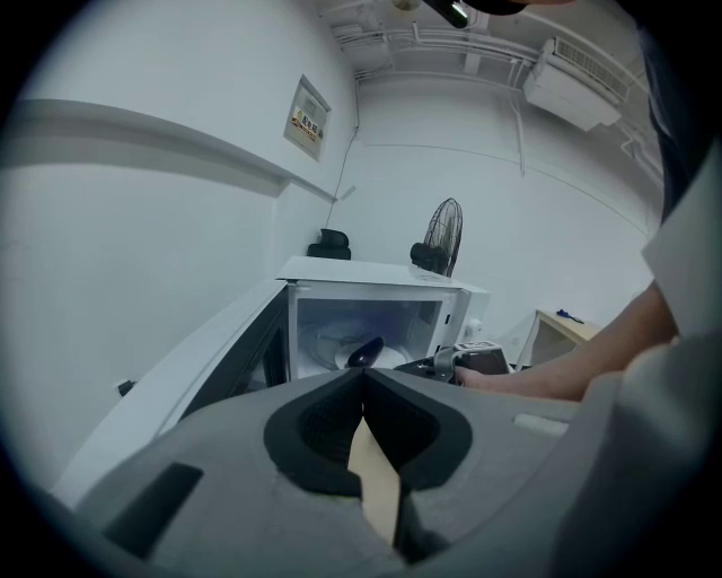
Operator: What depth does the camera see the surface at (x=509, y=195) at? (Unit: feet) Round it. Spell it out.
Robot: four feet
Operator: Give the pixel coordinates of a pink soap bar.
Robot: not visible
Operator: Where in the image can you see the eggplant?
Robot: (x=363, y=352)
Operator: Compute the depth of the surface at (x=469, y=215) in camera coordinates. (Unit: feet) Round it. Spell it out.
Robot: four feet
